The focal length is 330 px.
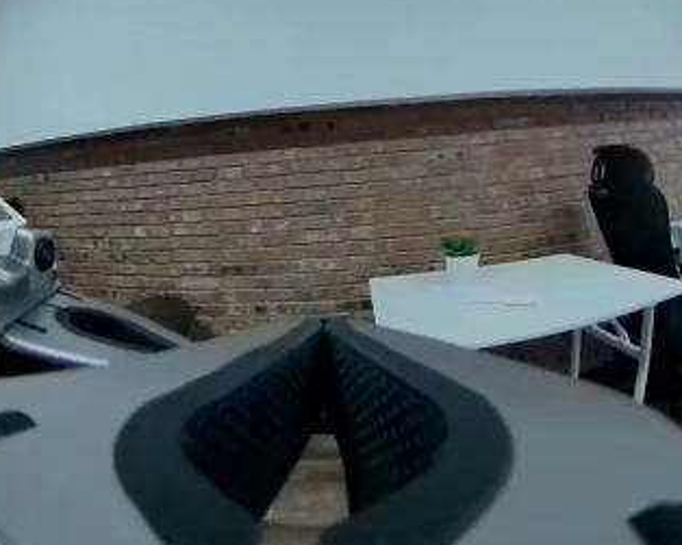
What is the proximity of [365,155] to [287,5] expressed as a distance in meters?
0.729

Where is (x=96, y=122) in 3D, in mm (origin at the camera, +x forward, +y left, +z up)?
(1154, 1117, 598)

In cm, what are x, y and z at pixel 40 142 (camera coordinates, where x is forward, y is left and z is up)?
(118.8, 151.1, 52.6)

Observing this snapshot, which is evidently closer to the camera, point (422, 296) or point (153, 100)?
point (422, 296)

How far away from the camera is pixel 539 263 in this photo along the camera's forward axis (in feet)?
3.806

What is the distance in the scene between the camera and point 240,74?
1.101 metres

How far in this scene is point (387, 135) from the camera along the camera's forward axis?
127.9 centimetres

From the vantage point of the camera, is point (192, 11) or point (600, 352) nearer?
point (192, 11)

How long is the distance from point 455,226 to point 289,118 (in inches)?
33.29

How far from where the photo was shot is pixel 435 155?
129.2 cm

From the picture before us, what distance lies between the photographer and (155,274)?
1.431 m

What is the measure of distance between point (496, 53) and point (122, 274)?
1963 millimetres

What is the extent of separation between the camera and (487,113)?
49.11 inches

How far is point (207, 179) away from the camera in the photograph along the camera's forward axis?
52.50 inches

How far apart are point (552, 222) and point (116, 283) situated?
2047 millimetres

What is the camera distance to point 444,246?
41.58 inches

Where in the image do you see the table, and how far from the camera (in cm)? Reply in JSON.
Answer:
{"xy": [526, 298], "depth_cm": 82.9}

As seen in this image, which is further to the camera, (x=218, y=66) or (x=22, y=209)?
(x=22, y=209)
